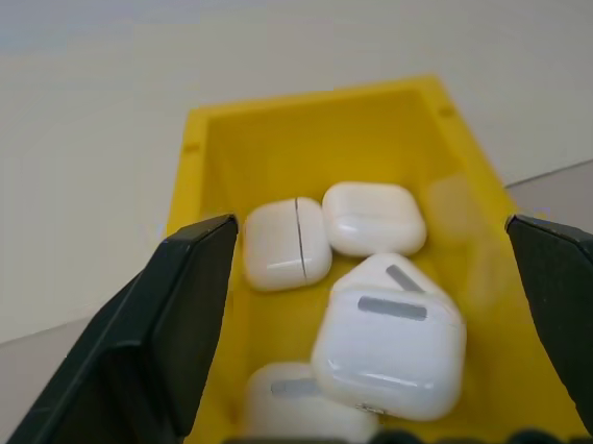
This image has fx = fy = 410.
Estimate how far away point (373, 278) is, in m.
0.16
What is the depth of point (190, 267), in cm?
7.1
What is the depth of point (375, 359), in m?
0.13
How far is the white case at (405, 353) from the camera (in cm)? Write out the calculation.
Real size ~ 4.9 cm
Edge pixels: (318, 336), (463, 365)
Size in the image = sqrt((463 - 318)**2 + (365 - 336)**2) = 148 px
Depth = focal length * real size / size in the image = 410 * 4.9 / 148 = 13.6 cm
